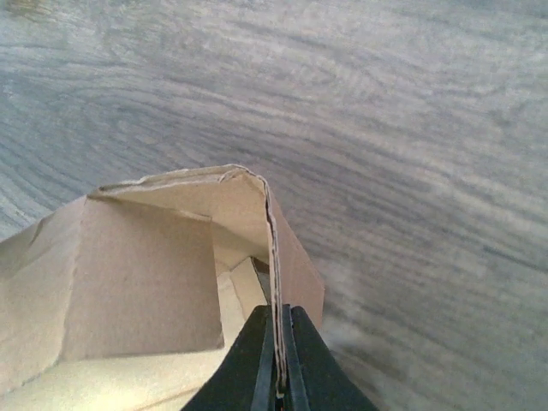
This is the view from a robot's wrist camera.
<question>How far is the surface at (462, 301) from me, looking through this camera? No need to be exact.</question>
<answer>16 cm</answer>
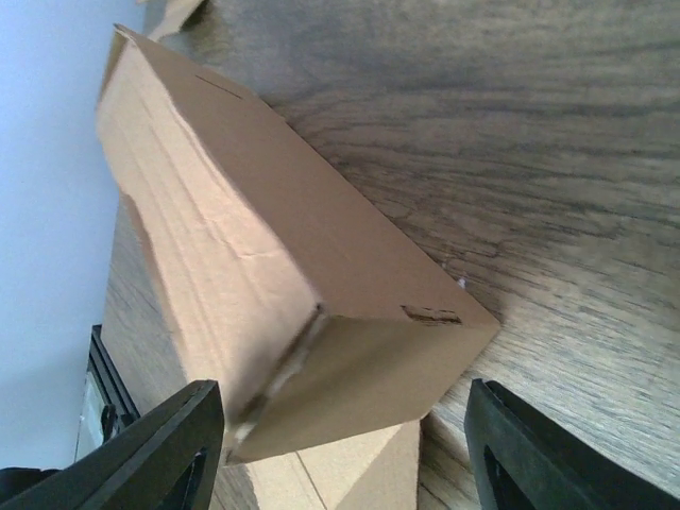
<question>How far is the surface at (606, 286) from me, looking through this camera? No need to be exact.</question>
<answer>13 cm</answer>
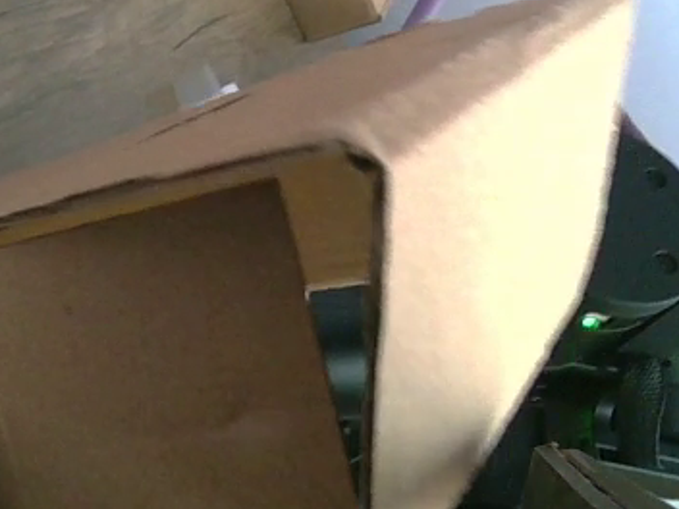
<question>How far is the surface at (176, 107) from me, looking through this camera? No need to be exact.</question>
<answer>42 cm</answer>
